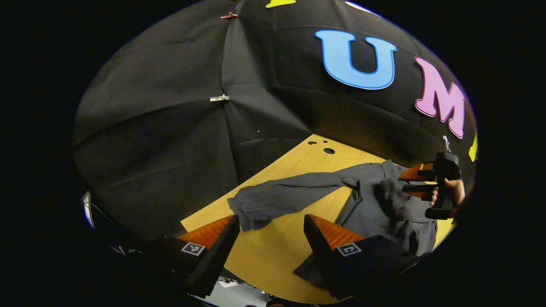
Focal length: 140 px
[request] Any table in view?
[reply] Yes.
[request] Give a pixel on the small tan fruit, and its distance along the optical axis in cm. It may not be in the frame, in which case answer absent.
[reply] absent
